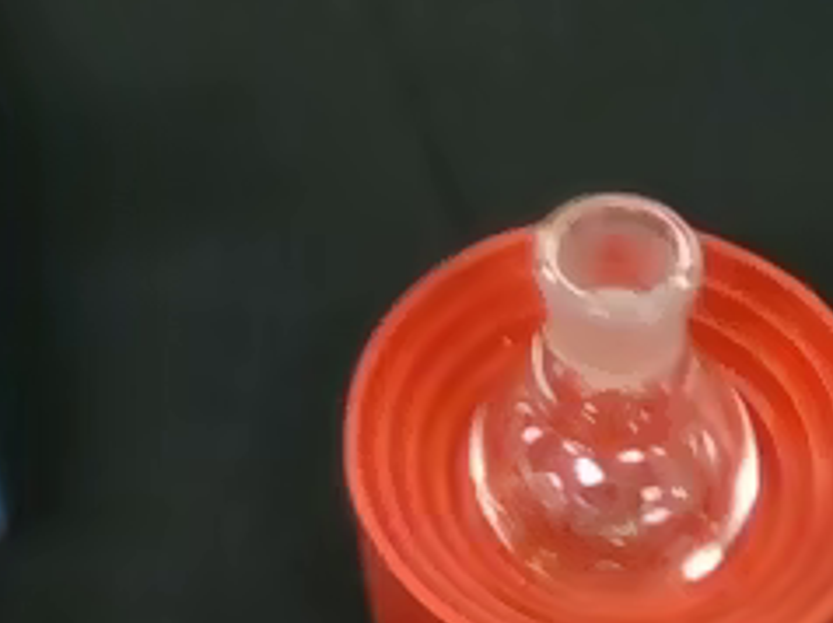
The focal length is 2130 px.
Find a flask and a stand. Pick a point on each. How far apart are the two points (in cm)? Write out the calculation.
Flask: at (614, 435), depth ≈ 36.1 cm
Stand: at (621, 593), depth ≈ 37.1 cm
Gap in the image plane ≈ 2.9 cm
Depth gap = 37.1 - 36.1 = 1.0 cm
Straight-line distance = sqrt(gap in the image plane^2 + depth gap^2) = sqrt(2.9^2 + 1.0^2) = 3.1 cm
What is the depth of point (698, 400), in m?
0.364
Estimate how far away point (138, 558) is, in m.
0.425
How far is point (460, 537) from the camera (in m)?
0.379
